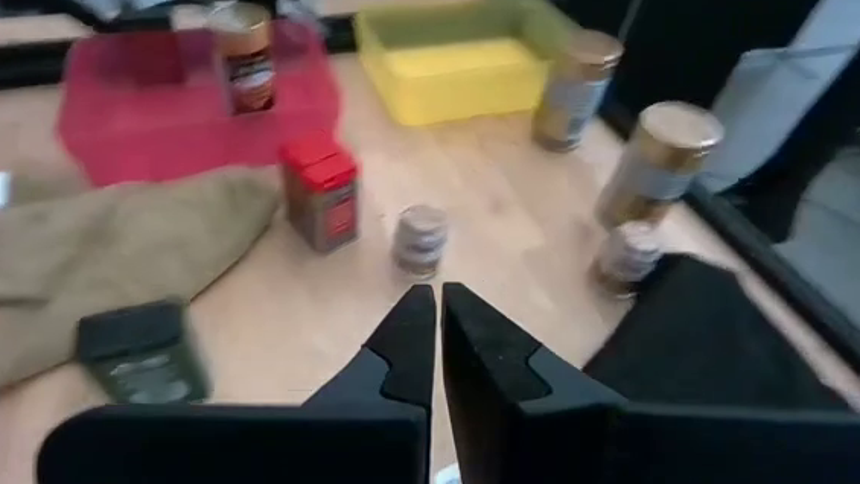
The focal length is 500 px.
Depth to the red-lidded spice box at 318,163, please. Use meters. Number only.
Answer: 0.383
